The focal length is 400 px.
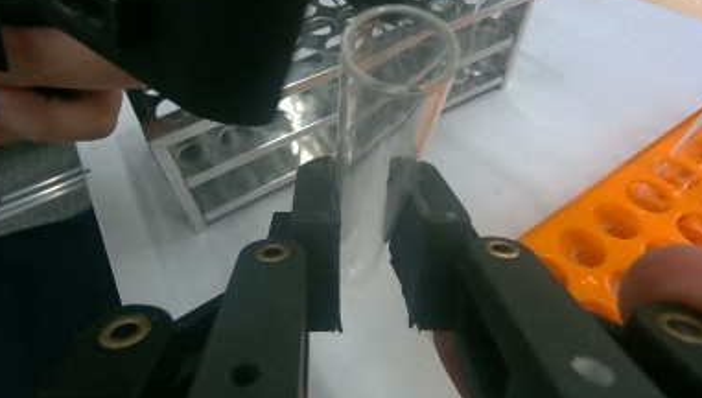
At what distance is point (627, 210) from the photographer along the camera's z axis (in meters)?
0.172

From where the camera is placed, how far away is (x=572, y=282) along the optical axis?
0.495 feet

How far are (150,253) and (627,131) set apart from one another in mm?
310

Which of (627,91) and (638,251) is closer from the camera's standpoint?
(638,251)

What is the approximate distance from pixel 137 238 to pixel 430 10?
21.6cm

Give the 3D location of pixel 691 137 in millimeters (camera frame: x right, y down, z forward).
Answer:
(163, -30, 197)

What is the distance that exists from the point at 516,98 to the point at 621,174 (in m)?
0.129

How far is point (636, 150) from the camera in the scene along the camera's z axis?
0.858ft

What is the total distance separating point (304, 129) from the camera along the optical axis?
8.66 inches

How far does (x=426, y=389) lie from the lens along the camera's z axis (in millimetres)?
173

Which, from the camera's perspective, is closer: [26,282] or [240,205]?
[240,205]

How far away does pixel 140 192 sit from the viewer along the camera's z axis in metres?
0.247

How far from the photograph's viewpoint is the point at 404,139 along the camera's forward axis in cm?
7.0

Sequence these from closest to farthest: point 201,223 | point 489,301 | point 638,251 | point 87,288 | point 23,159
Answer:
1. point 489,301
2. point 638,251
3. point 201,223
4. point 87,288
5. point 23,159

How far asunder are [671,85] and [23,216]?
4.555ft

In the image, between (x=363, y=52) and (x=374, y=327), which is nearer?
(x=363, y=52)

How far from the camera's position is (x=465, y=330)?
0.076 metres

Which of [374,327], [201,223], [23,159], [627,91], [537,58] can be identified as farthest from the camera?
[23,159]

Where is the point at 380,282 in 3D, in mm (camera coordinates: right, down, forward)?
(15, 43, 205)

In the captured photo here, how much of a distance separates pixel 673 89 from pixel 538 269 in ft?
1.049

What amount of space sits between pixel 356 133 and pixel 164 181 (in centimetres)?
21.8

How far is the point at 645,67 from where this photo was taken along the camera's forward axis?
31.7 centimetres

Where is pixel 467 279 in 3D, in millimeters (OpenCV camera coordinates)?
(21, 14, 73)
